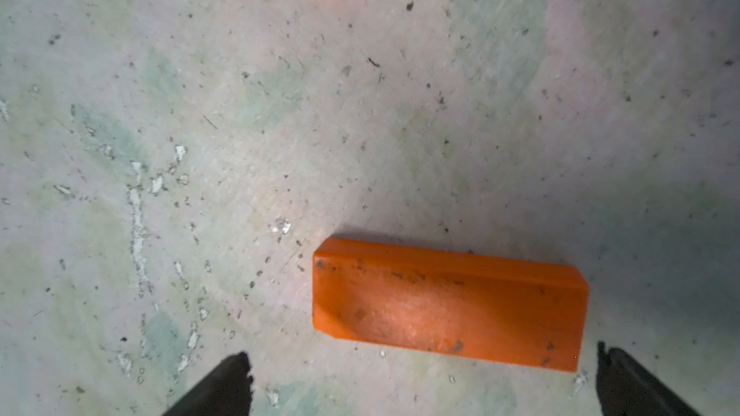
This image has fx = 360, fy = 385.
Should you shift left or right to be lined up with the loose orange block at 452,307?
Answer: right
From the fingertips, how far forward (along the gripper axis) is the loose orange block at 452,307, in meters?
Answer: The loose orange block at 452,307: 0.022 meters.
